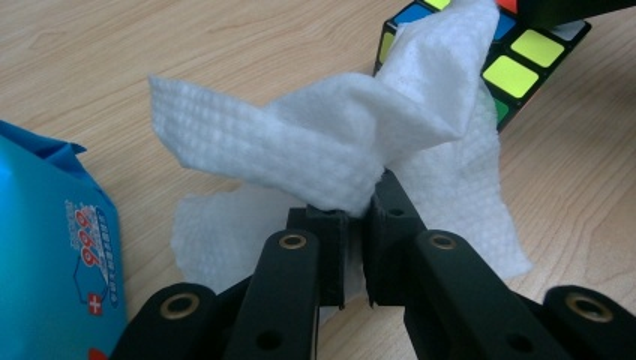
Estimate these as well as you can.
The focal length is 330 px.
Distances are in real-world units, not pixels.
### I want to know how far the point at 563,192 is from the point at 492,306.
131 mm

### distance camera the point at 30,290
79 mm

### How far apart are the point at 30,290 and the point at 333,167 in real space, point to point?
80 mm

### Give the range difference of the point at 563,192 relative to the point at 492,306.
98 mm

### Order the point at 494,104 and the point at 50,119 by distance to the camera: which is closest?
the point at 494,104

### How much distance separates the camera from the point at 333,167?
81 mm

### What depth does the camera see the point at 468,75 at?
89 mm

